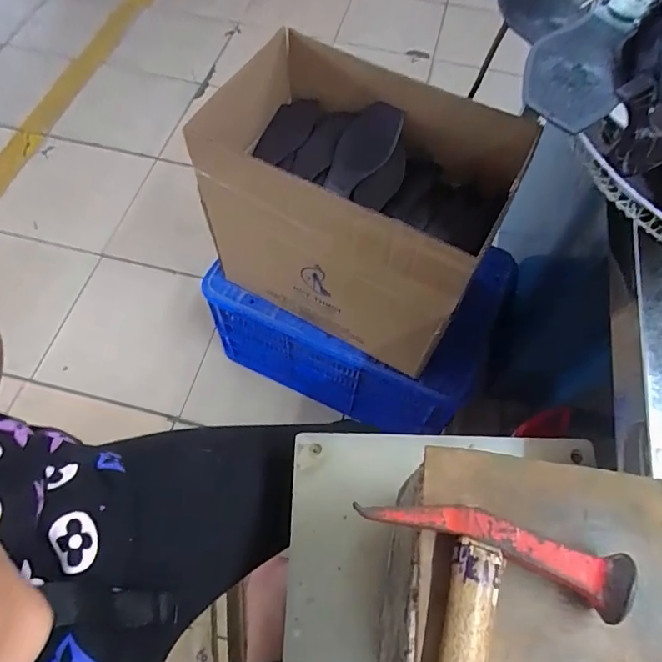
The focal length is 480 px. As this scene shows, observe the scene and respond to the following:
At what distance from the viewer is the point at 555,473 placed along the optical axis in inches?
11.82

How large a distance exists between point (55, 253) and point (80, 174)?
30.7cm

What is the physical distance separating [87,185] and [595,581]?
1.615 meters

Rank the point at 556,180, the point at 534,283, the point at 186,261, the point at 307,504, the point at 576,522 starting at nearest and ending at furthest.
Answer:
the point at 576,522
the point at 307,504
the point at 534,283
the point at 556,180
the point at 186,261

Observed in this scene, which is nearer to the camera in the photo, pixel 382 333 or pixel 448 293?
pixel 448 293

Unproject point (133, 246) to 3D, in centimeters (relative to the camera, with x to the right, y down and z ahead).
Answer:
(-56.6, -24.3, 137.1)

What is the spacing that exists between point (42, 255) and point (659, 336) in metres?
1.471

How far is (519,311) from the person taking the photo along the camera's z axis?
1005mm

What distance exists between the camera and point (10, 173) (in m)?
1.455

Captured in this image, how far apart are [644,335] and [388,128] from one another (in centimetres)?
52.4

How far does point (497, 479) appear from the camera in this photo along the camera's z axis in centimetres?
29.8

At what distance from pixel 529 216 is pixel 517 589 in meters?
1.217

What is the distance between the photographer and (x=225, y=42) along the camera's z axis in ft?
6.594

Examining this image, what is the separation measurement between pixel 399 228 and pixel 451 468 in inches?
14.37

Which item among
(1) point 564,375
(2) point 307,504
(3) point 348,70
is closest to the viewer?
(2) point 307,504

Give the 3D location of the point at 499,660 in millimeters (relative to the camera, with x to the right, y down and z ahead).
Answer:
(90, 177, 257)

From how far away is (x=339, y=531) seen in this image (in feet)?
1.395

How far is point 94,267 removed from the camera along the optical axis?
1.366 metres

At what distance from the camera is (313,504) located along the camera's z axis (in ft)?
1.440

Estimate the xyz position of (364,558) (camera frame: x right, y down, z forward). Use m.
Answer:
(0.029, 0.196, 0.412)

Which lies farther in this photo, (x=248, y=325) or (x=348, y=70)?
(x=248, y=325)

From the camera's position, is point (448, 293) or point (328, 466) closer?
point (328, 466)

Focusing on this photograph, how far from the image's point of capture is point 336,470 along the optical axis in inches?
17.80
